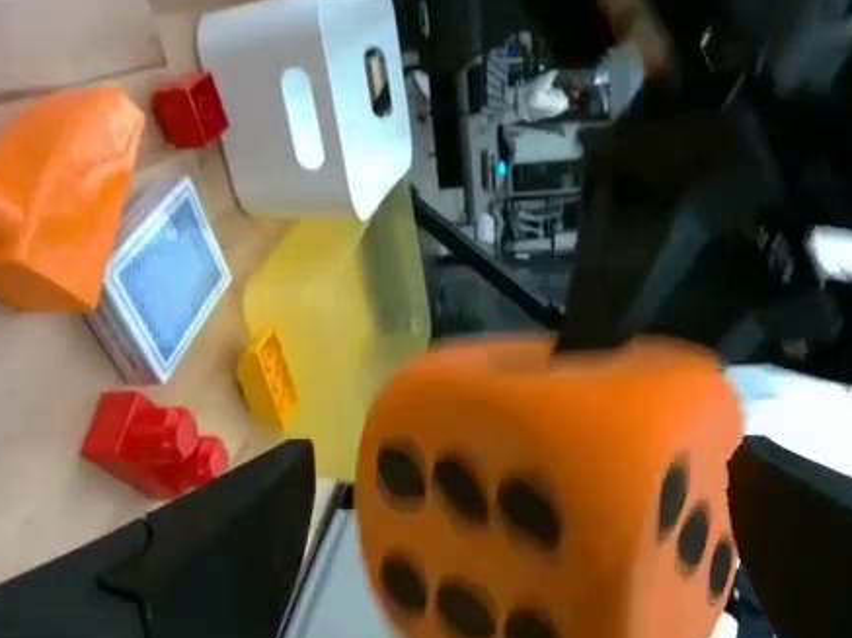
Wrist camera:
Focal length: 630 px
how much the gripper must go left-right, up-down and front-back for touching the die @ x=548, y=553 in cm? right 0.7 centimetres, down 2.6 centimetres and forward 0.9 centimetres
